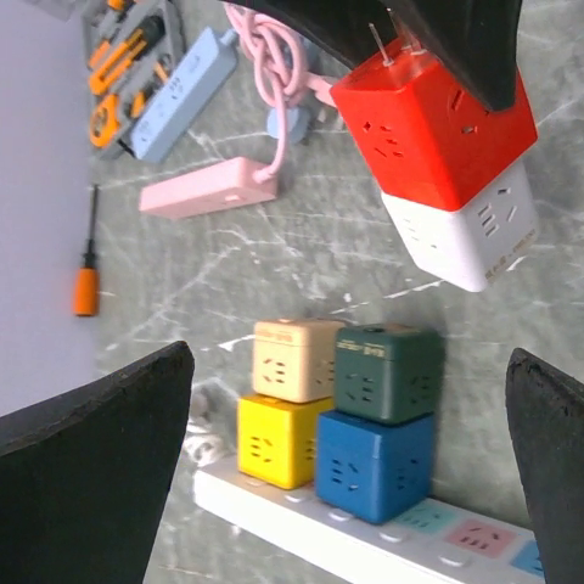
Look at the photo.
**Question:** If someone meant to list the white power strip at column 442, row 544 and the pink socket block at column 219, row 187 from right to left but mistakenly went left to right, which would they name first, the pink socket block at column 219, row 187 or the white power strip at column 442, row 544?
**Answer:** the pink socket block

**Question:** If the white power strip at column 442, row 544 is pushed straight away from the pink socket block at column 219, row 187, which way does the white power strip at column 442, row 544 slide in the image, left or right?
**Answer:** right

